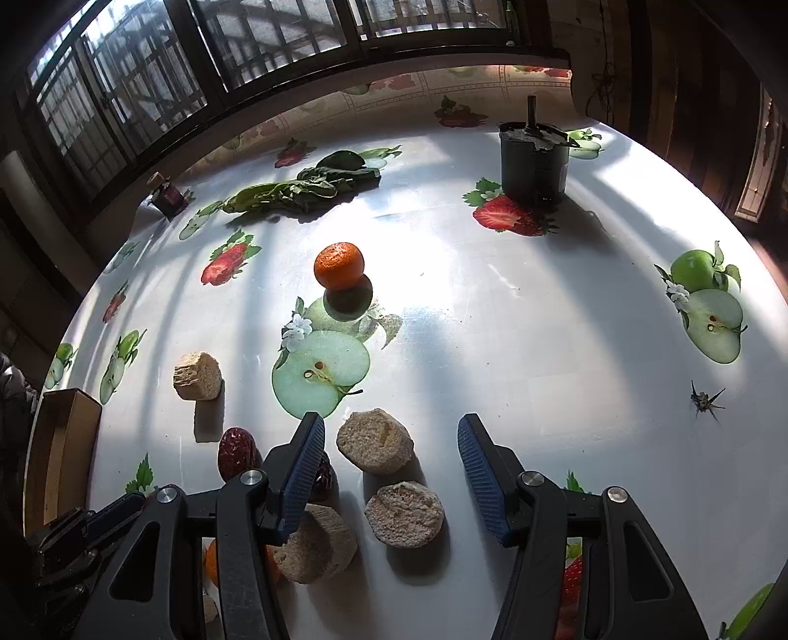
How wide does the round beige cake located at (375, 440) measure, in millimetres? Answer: 29 millimetres
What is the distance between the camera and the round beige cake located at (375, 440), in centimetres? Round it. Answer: 11 centimetres
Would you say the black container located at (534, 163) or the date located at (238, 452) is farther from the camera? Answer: the black container
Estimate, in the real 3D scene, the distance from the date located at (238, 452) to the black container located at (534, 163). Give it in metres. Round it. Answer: 0.26 metres
